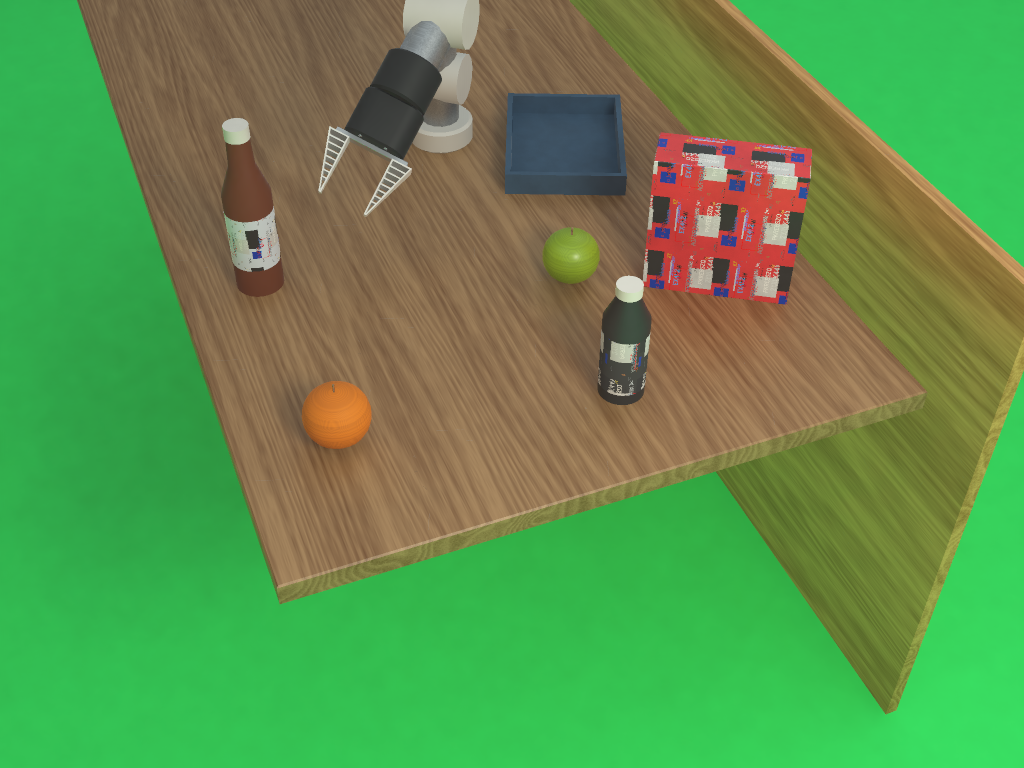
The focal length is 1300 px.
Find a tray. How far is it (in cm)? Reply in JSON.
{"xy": [565, 145], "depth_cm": 188.6}
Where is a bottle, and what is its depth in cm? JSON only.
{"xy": [624, 344], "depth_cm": 143.4}
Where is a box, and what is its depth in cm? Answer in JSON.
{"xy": [725, 217], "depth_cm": 156.0}
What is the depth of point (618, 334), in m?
1.427
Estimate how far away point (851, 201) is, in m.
1.765
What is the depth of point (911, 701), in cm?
205.9
